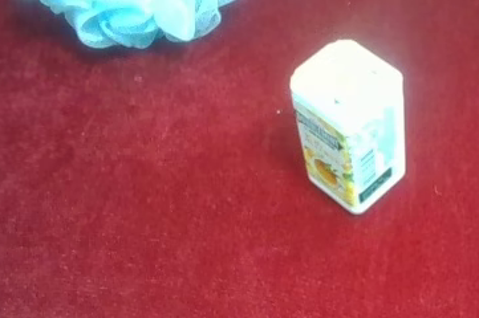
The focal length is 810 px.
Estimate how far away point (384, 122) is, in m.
0.389
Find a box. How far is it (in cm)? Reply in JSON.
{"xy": [345, 90], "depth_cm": 37.9}
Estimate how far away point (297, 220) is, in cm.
43.5
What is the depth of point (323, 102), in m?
0.376
